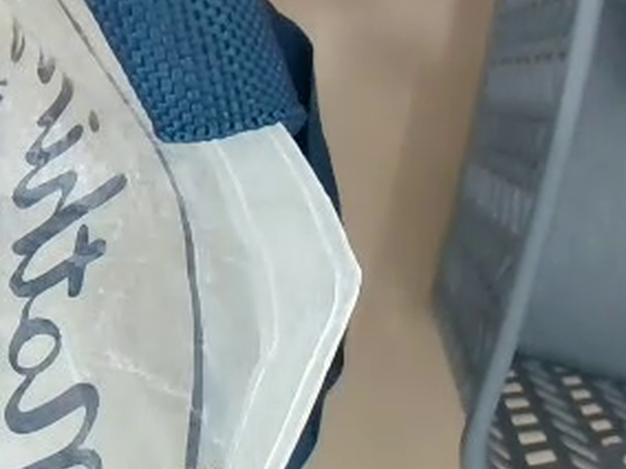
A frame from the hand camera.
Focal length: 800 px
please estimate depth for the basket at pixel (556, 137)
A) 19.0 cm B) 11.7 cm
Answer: A
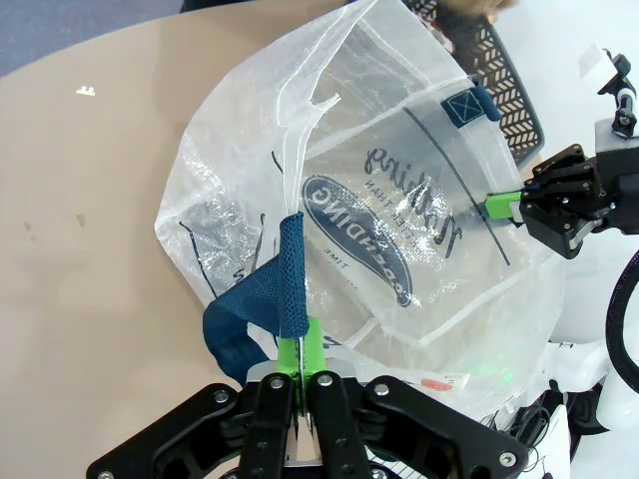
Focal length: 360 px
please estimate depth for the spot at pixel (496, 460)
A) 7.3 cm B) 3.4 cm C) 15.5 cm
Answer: A
